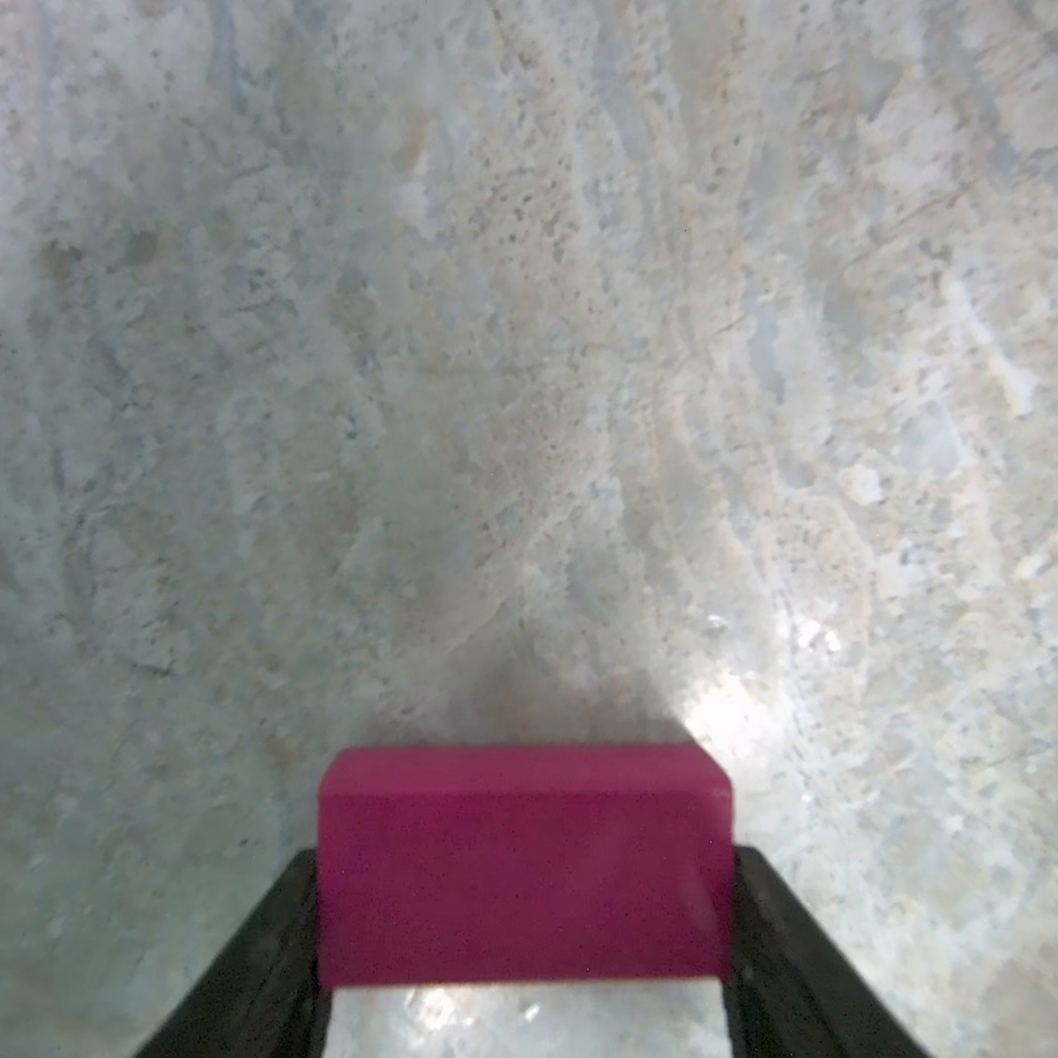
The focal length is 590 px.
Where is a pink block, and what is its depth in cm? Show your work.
Pixel: (501, 861)
Opposite edges: (319, 868), (733, 857)
Size in the image = √((733 - 319)² + (868 - 857)²) = 414 px
Actual size ≈ 5.7 cm
Depth = focal length × actual size / size in the image = 590 × 5.7 / 414 = 8.1 cm
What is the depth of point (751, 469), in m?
0.099
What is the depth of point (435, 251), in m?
0.097
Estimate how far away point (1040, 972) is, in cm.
10.2
